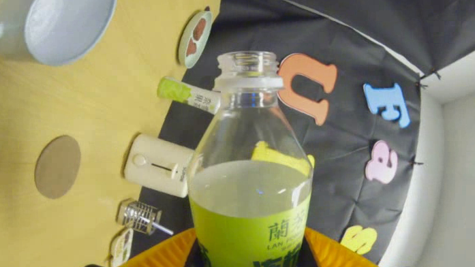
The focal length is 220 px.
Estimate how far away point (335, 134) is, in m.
0.903
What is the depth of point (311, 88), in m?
0.873
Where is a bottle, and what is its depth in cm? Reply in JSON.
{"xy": [249, 167], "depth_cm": 9.0}
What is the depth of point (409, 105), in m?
1.087
